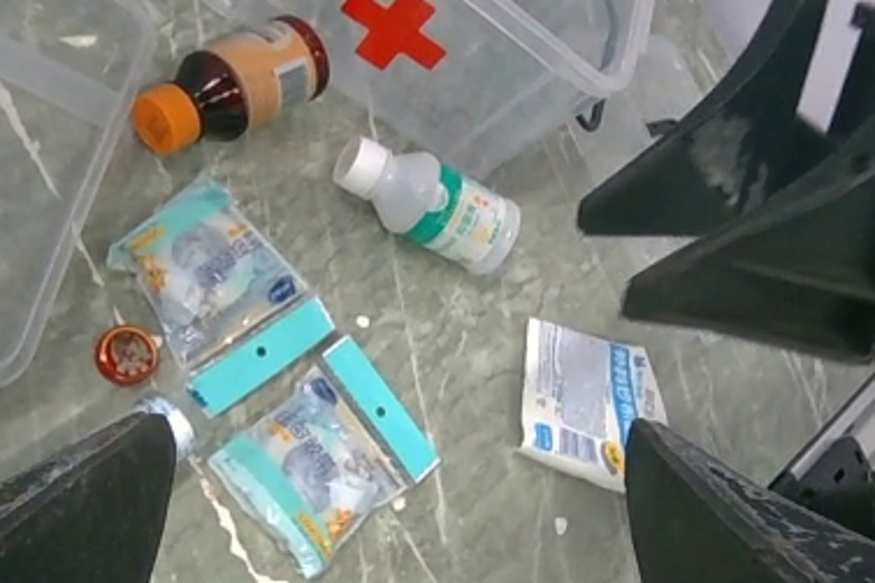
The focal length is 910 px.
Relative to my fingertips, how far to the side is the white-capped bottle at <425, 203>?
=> 0.008 metres left
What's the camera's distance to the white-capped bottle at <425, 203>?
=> about 0.471 metres
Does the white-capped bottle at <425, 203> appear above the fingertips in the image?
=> yes
